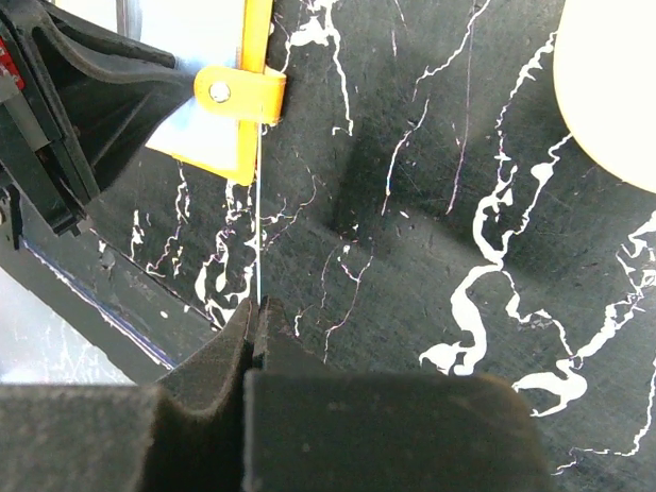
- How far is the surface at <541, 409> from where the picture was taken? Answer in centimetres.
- Roughly 21.2 cm.
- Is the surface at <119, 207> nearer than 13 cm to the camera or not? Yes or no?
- No.
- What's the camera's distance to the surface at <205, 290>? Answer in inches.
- It's about 11.7 in away.
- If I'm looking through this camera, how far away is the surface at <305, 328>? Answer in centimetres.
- Roughly 26.6 cm.
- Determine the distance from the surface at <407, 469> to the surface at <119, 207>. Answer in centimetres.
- Best guess: 32.6 cm.
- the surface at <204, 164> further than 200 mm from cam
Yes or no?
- Yes.
